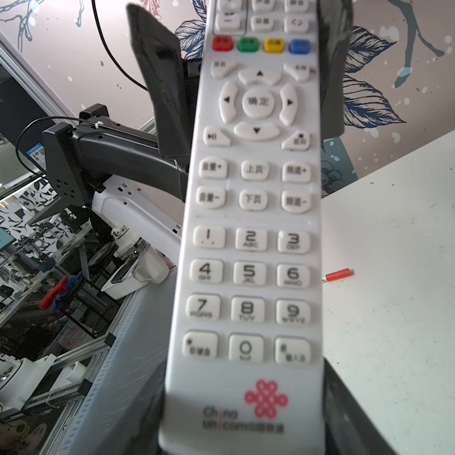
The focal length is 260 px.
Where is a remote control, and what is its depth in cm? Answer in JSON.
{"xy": [243, 402], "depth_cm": 7.5}
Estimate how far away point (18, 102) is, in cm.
72.1
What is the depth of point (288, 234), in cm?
8.7
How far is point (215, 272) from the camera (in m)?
0.08
